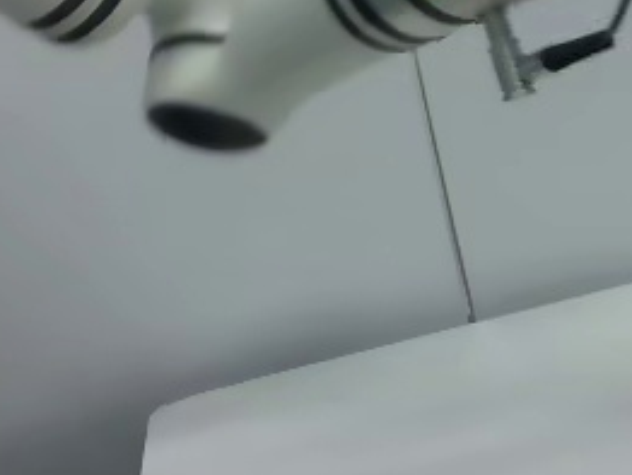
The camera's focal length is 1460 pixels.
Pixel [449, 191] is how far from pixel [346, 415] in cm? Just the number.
16.9

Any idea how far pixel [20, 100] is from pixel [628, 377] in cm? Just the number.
36.2

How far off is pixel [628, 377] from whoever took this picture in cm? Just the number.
68.2

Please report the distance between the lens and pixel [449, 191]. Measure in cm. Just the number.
83.4

